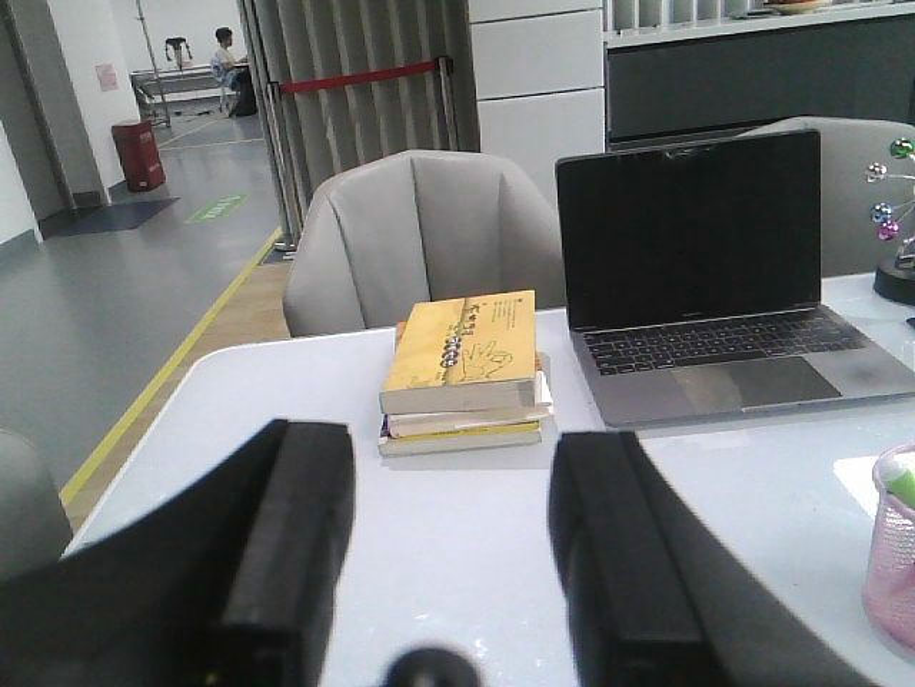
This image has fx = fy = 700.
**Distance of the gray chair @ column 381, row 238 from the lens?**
Approx. 117.5 cm.

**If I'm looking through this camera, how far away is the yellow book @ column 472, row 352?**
Approx. 69.5 cm.

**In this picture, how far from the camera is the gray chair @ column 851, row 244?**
Approx. 108.4 cm.

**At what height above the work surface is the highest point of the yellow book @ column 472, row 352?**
Approx. 6.9 cm.

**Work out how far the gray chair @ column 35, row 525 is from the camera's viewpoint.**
Approx. 73.8 cm.

